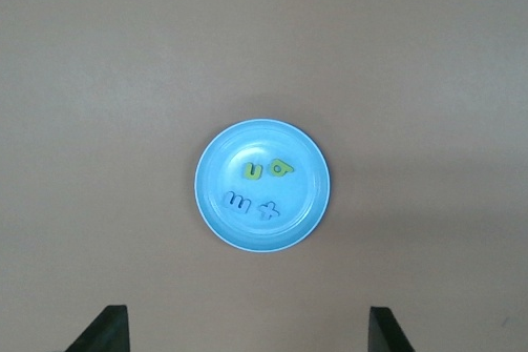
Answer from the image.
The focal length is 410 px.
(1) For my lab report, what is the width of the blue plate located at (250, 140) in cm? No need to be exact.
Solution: about 20 centimeters
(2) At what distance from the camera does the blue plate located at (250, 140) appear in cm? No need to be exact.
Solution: about 61 centimeters
